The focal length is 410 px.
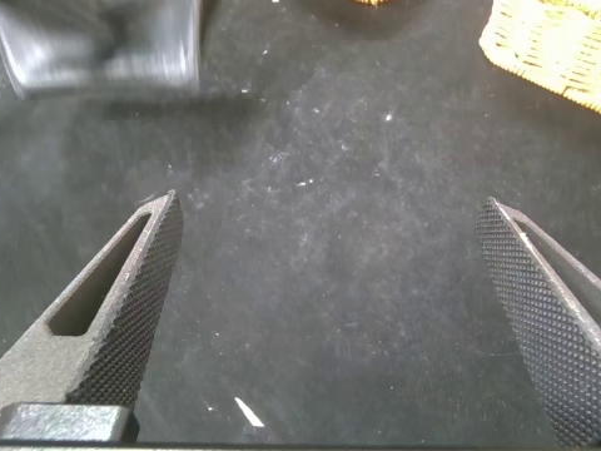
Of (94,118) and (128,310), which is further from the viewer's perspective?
(94,118)

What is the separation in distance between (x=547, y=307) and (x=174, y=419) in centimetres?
22.5

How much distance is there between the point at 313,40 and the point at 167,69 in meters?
0.13

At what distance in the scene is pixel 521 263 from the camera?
0.10 metres

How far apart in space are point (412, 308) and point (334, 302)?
4.5 centimetres

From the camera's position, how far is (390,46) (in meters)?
0.30

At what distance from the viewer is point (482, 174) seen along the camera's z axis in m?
0.25

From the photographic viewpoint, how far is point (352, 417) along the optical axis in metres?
0.22

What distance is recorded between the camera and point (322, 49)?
318 millimetres

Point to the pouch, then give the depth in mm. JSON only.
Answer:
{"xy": [102, 51], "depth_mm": 251}

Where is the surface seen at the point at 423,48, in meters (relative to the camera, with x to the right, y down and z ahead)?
(0.089, -0.128, 0.293)

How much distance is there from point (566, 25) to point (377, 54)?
0.12 metres

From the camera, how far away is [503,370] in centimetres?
20.8

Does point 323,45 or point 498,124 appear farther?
point 323,45

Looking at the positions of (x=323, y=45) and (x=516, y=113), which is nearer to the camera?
(x=516, y=113)

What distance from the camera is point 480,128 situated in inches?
10.24

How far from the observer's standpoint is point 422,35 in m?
0.30

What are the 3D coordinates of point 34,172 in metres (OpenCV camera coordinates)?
(-0.232, -0.046, 0.352)
